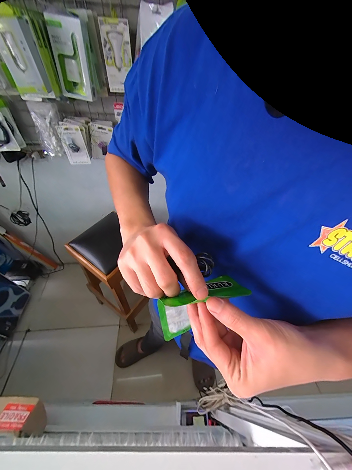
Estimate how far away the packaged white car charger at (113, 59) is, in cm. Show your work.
Edge pixels: (110, 17), (122, 93)
True size ~ 21.6 cm
Size in the image = sqrt((122 - 110)**2 + (93 - 17)**2) = 77 px
Focal length ~ 180 px
Distance = focal length * true size / size in the image = 180 * 21.6 / 77 = 50.5 cm
